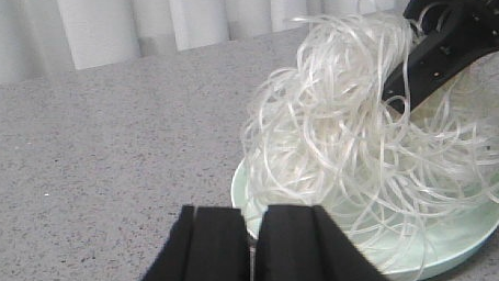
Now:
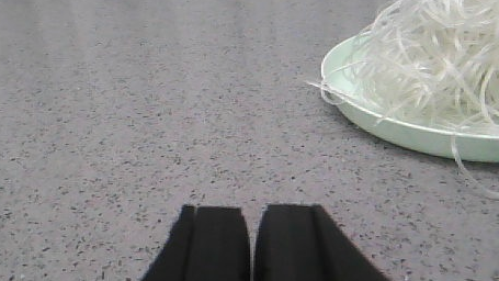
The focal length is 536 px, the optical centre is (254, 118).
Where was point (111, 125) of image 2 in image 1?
[37, 278]
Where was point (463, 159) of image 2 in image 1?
hidden
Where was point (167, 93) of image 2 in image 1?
[88, 225]
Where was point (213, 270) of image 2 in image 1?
on the gripper
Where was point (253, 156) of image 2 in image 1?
out of view
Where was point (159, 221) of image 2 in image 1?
out of view
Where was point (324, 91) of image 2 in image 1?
hidden
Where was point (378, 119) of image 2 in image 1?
hidden
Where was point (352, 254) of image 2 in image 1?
on the gripper
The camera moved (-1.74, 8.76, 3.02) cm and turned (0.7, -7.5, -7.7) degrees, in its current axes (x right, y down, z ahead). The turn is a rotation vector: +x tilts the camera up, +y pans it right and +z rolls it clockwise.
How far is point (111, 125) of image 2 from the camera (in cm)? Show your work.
Match in image 1: (37, 278)
Lens distortion: small
Corrected for the turn = (37, 278) rotated by (-0.7, 7.5, 7.7) degrees = (95, 253)
Shift in y = 253 - 125 = 128 px
Pixels from centre = 253 - 118 = 135 px
Depth = (focal length · move down - pixels from centre · move ahead) / shift = (536 · 8.76 - 135 · 3.02) / 128 = (4695.36 - 407.7) / 128 = 4287.66 / 128 = 33.5 cm
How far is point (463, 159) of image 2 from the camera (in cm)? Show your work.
Match in image 1: hidden, so can't triangulate
Estimated depth ≈ 27.4 cm
